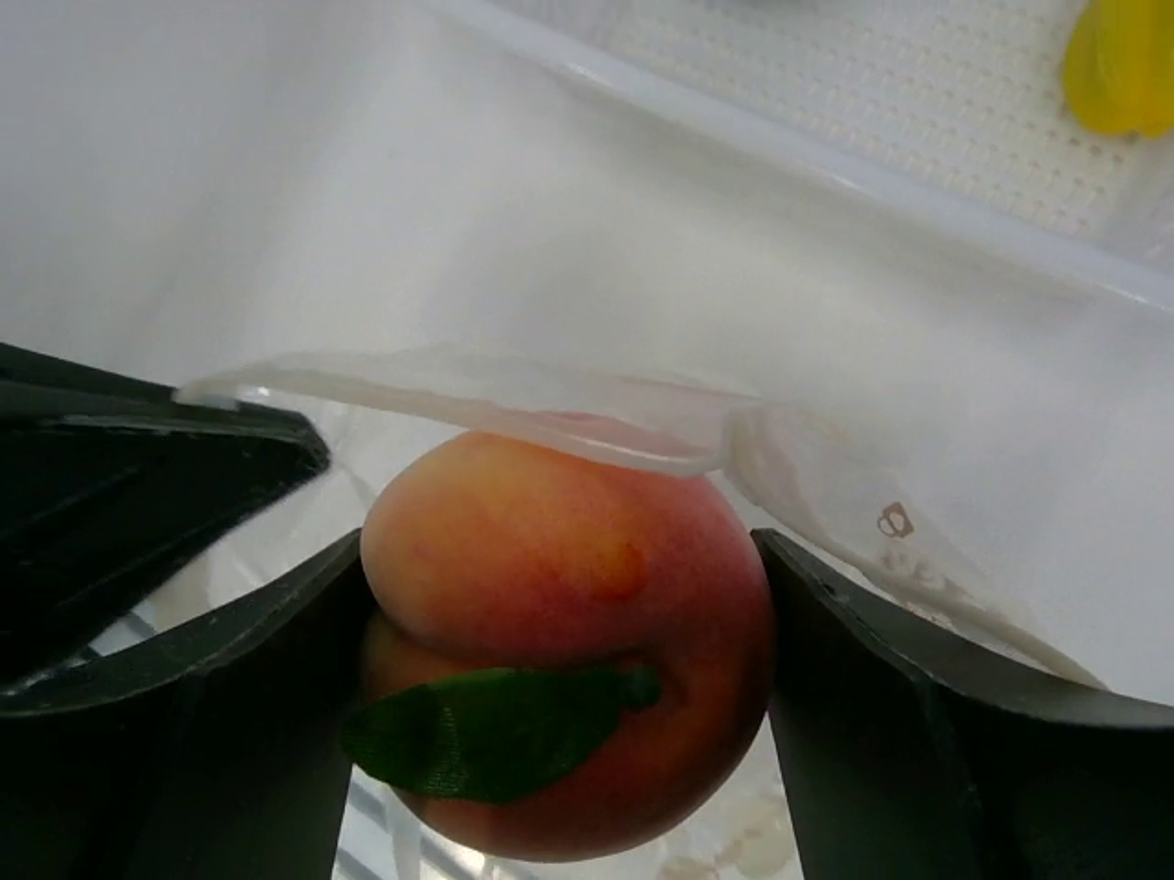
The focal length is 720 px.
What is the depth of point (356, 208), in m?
0.39
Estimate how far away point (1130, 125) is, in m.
0.28
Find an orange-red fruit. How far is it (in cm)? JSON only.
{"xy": [516, 554], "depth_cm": 9.5}
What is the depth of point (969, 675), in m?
0.08
